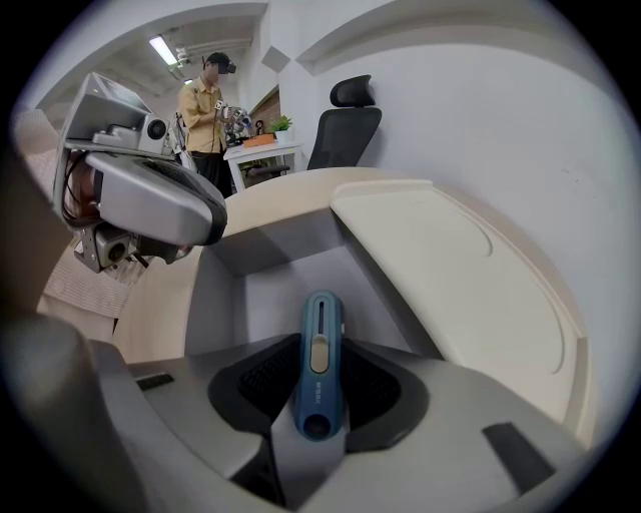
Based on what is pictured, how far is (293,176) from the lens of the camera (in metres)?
0.427

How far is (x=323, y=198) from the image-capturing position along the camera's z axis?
1.028 ft

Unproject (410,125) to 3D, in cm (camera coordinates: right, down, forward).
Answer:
(38.3, -59.2, 50.1)

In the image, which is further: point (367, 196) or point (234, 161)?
point (234, 161)

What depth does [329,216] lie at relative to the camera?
142 millimetres

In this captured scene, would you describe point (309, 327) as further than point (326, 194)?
No

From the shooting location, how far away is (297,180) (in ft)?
1.304

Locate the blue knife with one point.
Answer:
(321, 341)

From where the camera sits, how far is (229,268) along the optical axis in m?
0.142

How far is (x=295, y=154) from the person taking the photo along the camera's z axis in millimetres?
1000

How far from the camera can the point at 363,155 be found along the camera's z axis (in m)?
0.829

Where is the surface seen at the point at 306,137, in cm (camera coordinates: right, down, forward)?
(-15.0, -106.0, 113.6)

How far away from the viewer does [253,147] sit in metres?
0.973

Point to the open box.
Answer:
[261,293]

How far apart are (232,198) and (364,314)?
1.237 feet

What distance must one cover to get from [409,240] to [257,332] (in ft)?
0.454

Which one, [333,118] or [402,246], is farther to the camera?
[333,118]

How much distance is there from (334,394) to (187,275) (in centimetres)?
22.4

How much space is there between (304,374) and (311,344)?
0.88 inches
